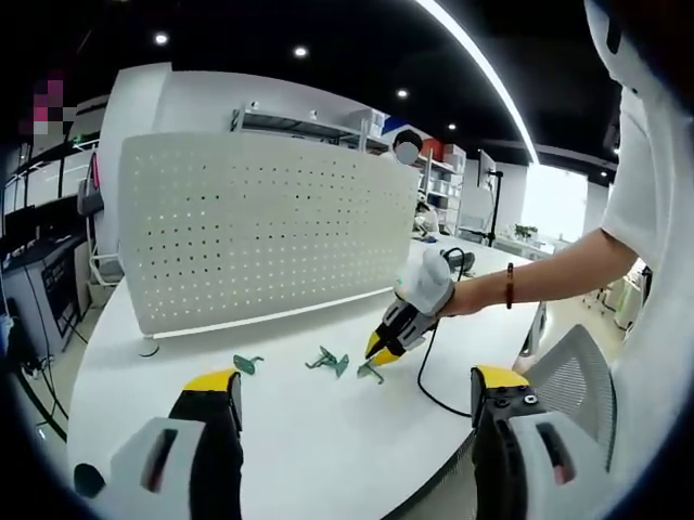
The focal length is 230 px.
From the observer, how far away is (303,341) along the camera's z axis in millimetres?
410

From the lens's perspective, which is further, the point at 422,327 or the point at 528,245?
the point at 528,245

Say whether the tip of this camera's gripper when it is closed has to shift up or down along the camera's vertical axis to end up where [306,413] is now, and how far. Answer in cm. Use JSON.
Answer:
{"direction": "down", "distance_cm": 14.7}

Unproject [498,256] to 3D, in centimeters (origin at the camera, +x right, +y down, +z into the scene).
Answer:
(105.7, -6.6, 142.6)

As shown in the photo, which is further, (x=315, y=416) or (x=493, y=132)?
(x=493, y=132)

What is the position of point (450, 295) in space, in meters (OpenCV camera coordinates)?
(0.138, 0.042, 0.302)

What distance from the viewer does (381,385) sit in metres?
0.322

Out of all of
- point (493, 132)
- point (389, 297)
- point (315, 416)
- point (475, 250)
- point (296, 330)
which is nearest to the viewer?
point (315, 416)

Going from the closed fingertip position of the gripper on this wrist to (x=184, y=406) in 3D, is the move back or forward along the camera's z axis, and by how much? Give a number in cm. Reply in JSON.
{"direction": "back", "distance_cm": 6.5}

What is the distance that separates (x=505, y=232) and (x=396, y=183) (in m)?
3.468

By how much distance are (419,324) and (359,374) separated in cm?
12.8

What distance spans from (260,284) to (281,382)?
0.205 metres

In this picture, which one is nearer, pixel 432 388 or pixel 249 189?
pixel 432 388

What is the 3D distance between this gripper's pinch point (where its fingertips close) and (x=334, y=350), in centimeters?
29.4

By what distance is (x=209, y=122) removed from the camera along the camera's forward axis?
1.876 metres

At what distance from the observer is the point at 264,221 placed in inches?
15.65

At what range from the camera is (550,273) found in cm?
24.7

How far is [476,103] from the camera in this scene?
2.720 metres

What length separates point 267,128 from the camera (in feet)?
7.474

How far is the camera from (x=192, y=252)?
1.077 ft

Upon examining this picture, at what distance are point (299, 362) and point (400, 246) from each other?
1.445 feet

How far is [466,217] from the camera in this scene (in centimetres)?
411.2

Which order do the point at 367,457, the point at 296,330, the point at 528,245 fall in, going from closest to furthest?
the point at 367,457 → the point at 296,330 → the point at 528,245

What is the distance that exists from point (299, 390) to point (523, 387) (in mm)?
301

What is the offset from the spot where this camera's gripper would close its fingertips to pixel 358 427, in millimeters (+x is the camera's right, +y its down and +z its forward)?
(10, 159, 118)

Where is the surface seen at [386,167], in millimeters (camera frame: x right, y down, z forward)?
(85, -246, 535)

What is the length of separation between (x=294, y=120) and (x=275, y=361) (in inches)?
98.45
